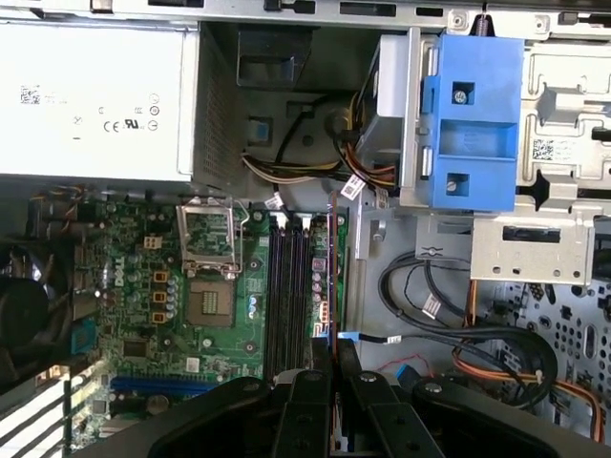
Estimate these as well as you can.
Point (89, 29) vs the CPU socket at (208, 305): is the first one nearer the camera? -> Yep.
